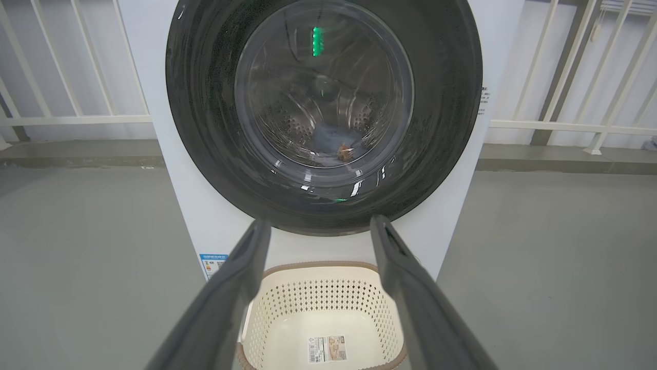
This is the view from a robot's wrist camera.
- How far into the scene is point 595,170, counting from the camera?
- 1216 mm
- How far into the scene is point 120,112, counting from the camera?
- 1047 mm
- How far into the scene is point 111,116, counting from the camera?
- 1032 mm
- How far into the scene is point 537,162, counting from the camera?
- 1227 mm
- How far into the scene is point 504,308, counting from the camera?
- 580 mm
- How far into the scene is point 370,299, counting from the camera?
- 538 mm
